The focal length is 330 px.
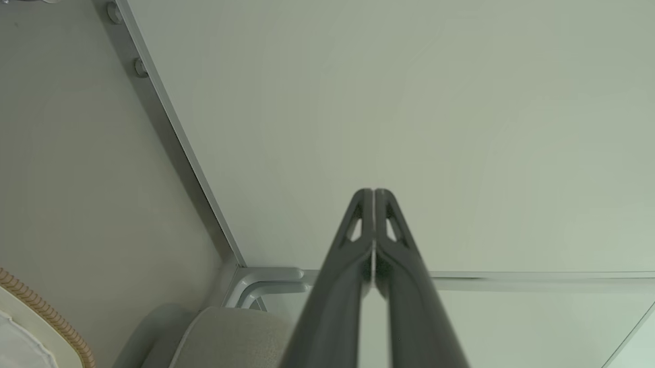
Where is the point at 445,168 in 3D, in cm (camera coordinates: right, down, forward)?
(23.6, -3.1, 63.5)

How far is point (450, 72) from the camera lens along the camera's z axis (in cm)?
52.1

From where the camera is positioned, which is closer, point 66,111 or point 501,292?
point 66,111

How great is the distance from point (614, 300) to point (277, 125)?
979mm

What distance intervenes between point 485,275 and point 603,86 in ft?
1.695

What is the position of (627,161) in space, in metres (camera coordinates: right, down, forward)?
(0.559, -0.042, 0.542)

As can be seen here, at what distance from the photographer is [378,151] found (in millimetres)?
636

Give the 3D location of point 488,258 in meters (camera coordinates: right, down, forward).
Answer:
(0.394, 0.182, 0.763)

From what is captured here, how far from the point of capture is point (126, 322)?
2.095 ft

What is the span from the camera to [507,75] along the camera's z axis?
502mm

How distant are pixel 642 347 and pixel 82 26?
1595mm

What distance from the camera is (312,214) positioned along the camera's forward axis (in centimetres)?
76.7

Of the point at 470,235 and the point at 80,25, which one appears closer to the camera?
the point at 80,25

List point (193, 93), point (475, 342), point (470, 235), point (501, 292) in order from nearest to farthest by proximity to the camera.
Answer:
point (193, 93) → point (470, 235) → point (501, 292) → point (475, 342)

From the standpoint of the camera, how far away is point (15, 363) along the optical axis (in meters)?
0.381

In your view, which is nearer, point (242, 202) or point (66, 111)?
point (66, 111)

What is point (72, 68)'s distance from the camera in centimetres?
54.6

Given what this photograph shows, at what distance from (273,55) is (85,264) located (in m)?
0.461

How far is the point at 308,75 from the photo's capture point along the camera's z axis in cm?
57.0

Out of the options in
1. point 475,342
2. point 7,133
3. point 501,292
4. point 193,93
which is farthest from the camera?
point 475,342

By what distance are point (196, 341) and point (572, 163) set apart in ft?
2.617

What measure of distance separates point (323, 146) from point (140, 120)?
1.214 ft

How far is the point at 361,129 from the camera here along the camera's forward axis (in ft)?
2.018
